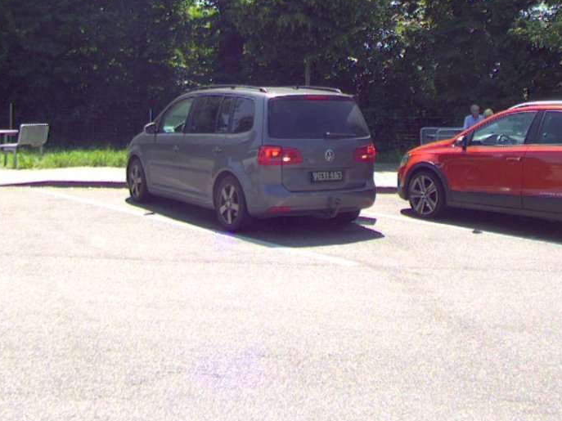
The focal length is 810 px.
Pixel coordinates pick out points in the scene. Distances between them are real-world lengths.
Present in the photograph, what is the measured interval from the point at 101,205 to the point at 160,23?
17015 mm

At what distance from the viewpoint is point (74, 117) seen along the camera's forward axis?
2697 cm

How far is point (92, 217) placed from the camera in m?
9.73

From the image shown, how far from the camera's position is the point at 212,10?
99.6 feet

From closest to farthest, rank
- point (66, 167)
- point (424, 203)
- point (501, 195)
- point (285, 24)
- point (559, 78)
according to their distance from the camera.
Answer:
point (501, 195) → point (424, 203) → point (66, 167) → point (285, 24) → point (559, 78)

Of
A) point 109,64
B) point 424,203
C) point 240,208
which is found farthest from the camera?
point 109,64

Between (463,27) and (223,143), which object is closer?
(223,143)

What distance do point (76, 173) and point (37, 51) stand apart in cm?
1501

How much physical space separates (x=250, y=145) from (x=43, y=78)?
62.1 ft

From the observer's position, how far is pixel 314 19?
57.6 ft

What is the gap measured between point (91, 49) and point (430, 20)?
44.4 ft

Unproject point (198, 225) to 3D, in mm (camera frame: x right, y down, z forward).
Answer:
(-974, 156, 9478)

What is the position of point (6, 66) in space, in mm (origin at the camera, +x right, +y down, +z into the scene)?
(-9166, -4571, 26185)

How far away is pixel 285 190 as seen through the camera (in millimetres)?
8755

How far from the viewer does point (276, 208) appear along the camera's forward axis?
345 inches

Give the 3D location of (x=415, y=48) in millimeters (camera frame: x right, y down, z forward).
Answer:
(4112, -4799, 24999)

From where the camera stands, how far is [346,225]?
9.72 metres

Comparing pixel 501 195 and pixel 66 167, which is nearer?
pixel 501 195

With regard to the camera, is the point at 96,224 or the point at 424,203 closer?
the point at 96,224

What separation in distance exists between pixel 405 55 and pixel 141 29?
347 inches

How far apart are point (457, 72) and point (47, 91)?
13.6 meters

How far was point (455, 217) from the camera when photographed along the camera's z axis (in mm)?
10555

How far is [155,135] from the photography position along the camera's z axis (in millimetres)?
10876
